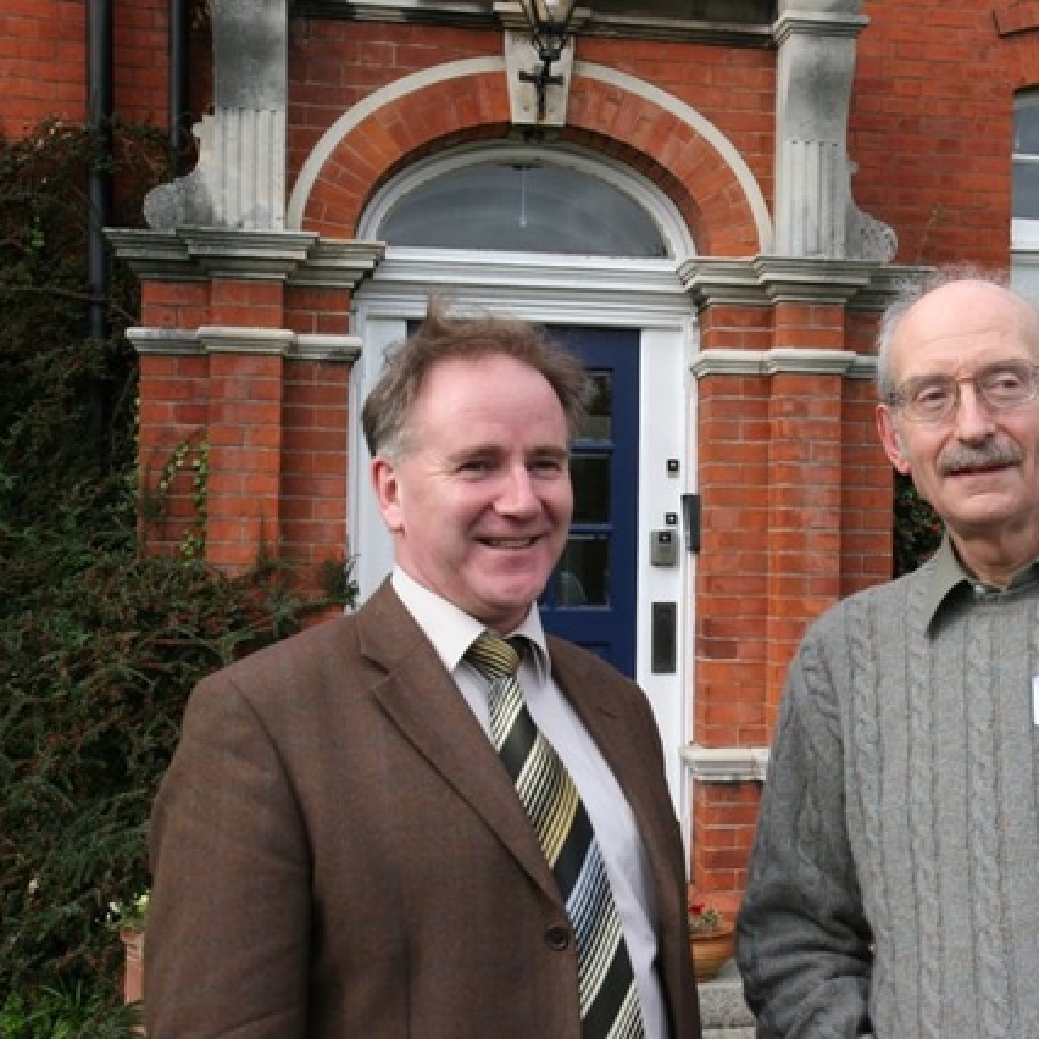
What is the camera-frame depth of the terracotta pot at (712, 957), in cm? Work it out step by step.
Edge pixels: (712, 931), (712, 979)
Real size across the line of sight ≈ 16.7 cm
Size in the image = 979 - 931 = 48 px
Focal length ≈ 1390 px
Depth = focal length × real size / size in the image = 1390 × 16.7 / 48 = 483.6 cm
